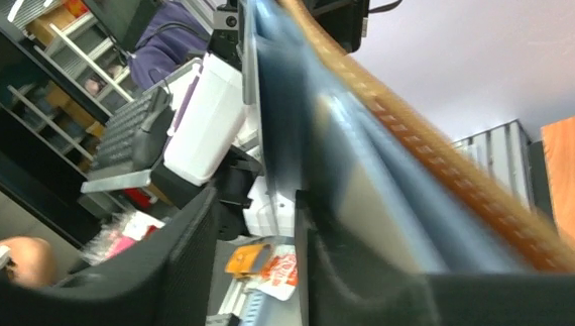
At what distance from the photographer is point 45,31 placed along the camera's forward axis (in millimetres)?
3891

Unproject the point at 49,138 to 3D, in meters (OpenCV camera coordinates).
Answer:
(-2.404, -0.246, 4.289)

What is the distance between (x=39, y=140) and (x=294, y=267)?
4266 millimetres

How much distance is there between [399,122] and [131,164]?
60.5 cm

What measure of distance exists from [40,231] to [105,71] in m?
1.589

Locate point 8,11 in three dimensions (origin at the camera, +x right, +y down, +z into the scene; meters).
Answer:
(-2.678, -1.451, 3.987)

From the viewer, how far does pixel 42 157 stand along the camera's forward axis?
4159mm

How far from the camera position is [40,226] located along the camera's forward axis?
3.760 metres

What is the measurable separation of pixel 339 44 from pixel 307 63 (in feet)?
0.379

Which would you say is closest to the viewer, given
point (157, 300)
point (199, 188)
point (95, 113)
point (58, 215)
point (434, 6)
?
point (157, 300)

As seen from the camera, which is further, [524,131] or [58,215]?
[58,215]

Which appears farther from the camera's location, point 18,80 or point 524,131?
point 18,80

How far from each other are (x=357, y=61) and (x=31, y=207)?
3833 mm

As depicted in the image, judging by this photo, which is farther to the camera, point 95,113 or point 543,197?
point 95,113

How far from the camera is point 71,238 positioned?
387.8 cm

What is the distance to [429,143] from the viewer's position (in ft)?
0.264

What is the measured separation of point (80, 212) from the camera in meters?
4.143

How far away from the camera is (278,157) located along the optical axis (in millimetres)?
134

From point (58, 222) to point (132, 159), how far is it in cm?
378.1

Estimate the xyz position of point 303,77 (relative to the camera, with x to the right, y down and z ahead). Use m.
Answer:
(0.004, -0.020, 0.100)

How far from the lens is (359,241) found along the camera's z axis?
0.316 ft

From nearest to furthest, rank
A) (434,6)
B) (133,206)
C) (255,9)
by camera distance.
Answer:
1. (255,9)
2. (434,6)
3. (133,206)

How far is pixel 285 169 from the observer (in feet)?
0.442
